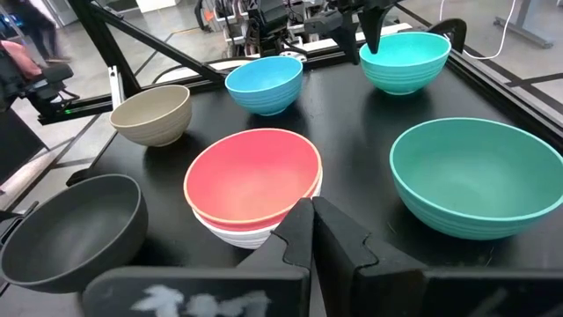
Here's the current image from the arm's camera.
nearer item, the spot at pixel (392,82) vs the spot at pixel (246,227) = The spot at pixel (246,227).
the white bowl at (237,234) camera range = 26.0 centimeters.
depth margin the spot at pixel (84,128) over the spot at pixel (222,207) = 265.6 centimeters.
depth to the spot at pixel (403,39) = 56.1 centimeters.
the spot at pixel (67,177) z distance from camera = 230.0 centimeters.
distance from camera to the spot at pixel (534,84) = 203.4 centimeters.
